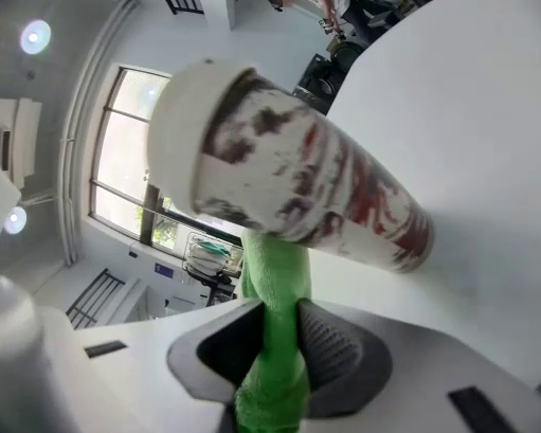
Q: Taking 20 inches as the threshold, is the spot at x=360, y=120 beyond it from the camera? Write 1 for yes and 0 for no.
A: 0
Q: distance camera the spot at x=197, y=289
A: 349.5 centimeters
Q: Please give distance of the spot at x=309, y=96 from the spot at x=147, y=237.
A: 419.1 centimeters
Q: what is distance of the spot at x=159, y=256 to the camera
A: 317.7 centimeters
